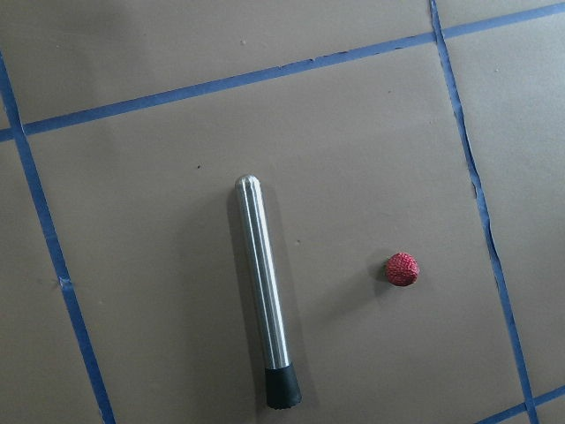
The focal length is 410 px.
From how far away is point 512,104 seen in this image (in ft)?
1.404

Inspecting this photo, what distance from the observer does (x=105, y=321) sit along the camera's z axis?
359 mm

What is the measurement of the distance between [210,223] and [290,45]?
0.184m

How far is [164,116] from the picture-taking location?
36.7 cm

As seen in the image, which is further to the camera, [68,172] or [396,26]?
[396,26]

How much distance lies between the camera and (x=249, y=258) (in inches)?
14.50

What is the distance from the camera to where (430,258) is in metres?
0.412

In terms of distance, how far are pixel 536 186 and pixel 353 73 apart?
229mm

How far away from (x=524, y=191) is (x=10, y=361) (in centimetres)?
51.5

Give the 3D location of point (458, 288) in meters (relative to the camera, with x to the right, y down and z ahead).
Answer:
(0.179, 0.075, 0.418)

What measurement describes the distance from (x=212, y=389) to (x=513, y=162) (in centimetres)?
37.7

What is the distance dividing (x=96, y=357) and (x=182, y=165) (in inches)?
7.24

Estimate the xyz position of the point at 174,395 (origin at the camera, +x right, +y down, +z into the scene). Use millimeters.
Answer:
(-98, 163, 370)

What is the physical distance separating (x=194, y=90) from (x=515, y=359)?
42.2 centimetres

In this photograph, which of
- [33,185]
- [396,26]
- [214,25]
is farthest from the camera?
[396,26]

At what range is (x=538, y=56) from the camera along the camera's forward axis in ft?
1.422

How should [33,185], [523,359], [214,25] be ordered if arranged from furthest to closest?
[523,359]
[214,25]
[33,185]

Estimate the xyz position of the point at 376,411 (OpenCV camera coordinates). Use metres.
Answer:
(0.092, 0.194, 0.404)

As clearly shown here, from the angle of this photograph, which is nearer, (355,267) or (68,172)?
(68,172)

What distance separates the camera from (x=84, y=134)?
14.00 inches

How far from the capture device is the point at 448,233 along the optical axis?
0.416 meters

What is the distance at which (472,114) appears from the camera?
42.0 cm

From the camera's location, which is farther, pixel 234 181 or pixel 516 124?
pixel 516 124
